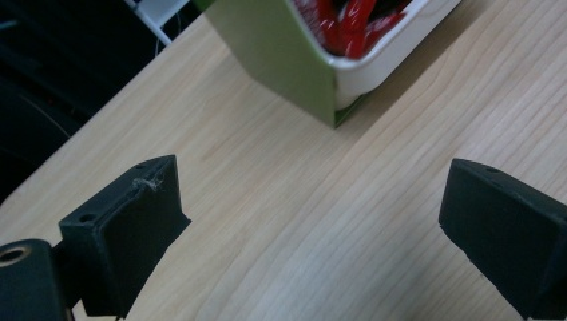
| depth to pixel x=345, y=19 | 0.128 meters |
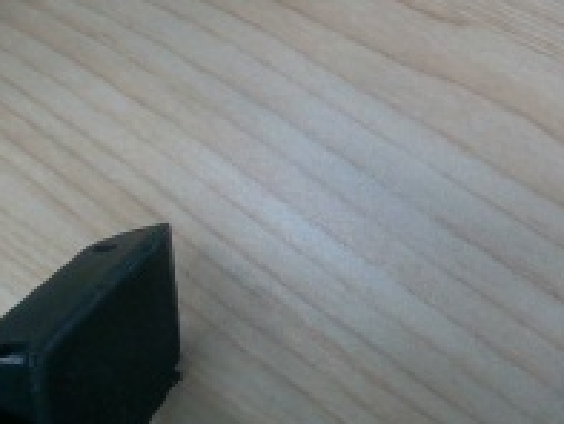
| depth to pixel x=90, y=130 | 0.129 meters |
